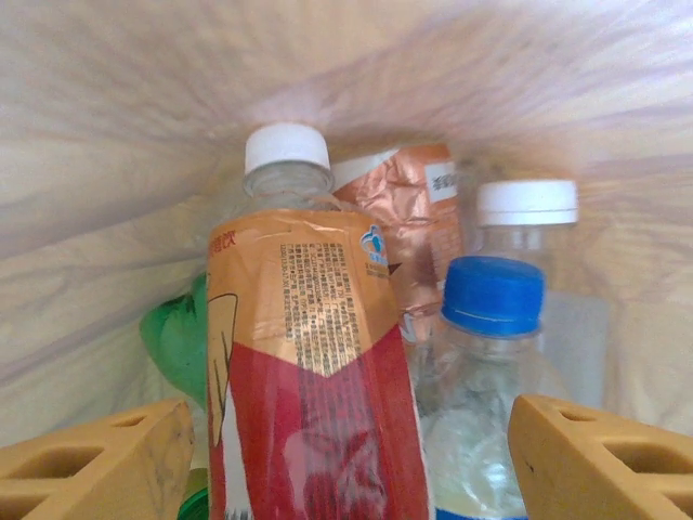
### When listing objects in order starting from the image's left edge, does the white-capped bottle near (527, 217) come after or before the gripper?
after

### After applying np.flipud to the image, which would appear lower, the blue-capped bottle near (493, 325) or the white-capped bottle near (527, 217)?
the white-capped bottle

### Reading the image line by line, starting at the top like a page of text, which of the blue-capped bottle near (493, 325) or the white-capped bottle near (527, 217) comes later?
the blue-capped bottle

